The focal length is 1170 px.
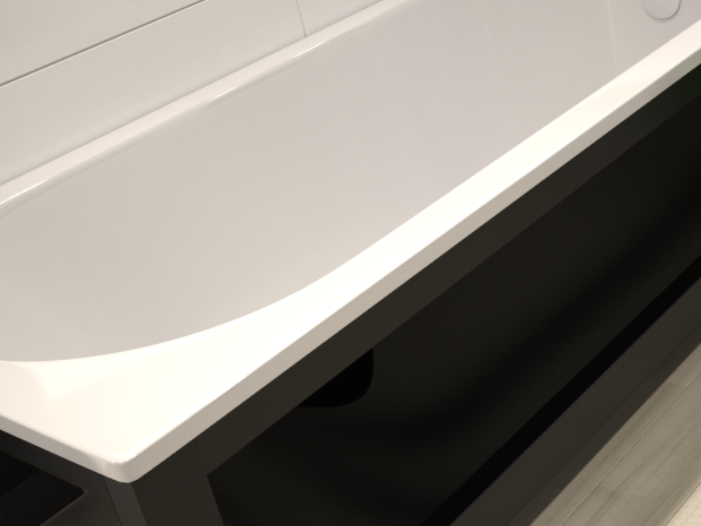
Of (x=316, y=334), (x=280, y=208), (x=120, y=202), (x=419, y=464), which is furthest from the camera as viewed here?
(x=280, y=208)

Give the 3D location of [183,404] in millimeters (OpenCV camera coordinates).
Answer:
(-185, 157, 1320)

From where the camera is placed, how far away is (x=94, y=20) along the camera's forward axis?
2299 mm

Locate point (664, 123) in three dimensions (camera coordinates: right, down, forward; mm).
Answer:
(585, -260, 2140)

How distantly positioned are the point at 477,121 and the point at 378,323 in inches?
61.1

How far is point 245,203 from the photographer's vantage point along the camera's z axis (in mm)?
2493

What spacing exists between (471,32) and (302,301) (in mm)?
1639

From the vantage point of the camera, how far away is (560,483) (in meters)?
2.11

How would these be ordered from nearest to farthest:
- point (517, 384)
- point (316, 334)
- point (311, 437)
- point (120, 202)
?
point (316, 334), point (311, 437), point (517, 384), point (120, 202)

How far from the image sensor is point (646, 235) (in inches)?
86.2

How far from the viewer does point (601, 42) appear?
9.78 ft

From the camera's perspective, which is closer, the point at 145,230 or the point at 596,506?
the point at 596,506

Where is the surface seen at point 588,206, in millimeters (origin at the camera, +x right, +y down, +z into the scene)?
(412, -98, 2001)

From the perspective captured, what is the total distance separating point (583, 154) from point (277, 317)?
0.63 metres

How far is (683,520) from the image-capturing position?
1.95 meters

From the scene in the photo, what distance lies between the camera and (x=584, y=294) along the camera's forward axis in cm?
206

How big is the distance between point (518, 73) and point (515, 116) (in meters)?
0.11

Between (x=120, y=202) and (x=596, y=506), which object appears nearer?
(x=596, y=506)

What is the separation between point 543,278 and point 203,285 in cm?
79

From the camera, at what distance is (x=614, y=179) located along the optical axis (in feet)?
6.72

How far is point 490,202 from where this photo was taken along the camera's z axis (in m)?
1.63

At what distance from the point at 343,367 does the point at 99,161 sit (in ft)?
3.12
